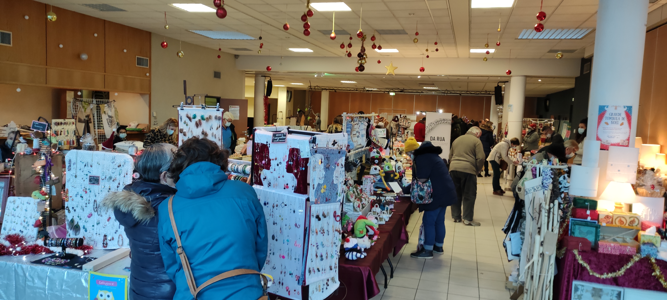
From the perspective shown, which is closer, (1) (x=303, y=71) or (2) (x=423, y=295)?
(2) (x=423, y=295)

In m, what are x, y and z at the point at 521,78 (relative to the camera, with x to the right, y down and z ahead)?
(5.27, -2.00, 12.04)

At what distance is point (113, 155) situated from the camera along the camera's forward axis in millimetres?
2746

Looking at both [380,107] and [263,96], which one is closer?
[263,96]

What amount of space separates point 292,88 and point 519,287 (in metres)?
22.5

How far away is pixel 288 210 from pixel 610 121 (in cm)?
296

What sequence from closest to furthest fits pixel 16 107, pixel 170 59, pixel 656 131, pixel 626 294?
pixel 626 294, pixel 656 131, pixel 16 107, pixel 170 59

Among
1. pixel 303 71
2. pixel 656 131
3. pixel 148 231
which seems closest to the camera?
pixel 148 231

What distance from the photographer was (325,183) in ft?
8.58

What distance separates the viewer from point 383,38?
9594mm

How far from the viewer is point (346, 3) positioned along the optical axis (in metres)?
6.63

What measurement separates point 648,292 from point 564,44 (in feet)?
25.6

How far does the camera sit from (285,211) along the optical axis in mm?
2625

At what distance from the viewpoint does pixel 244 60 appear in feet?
45.9

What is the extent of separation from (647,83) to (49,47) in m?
10.1

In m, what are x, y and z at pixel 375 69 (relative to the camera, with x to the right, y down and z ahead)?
(1.28, -2.47, 13.20)

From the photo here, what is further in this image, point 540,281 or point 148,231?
point 540,281

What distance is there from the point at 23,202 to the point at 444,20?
21.7 ft

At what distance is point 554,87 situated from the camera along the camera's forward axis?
57.7 feet

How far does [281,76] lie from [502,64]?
8.47 meters

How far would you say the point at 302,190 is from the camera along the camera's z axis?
2.58 m

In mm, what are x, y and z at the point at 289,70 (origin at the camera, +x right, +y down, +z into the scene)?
(-1391, -2541, 13719)

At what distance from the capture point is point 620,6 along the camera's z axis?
369 cm
